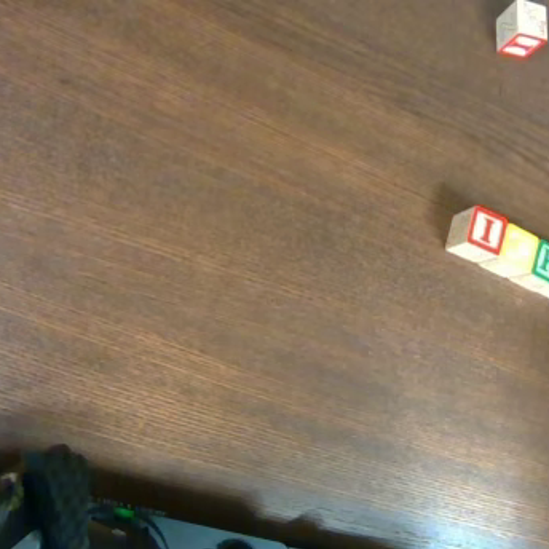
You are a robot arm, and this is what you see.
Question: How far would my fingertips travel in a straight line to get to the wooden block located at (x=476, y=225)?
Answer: 0.310 m.

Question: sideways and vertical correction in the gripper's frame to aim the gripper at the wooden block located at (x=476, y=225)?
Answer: Right by 0.096 m, then down by 0.054 m.

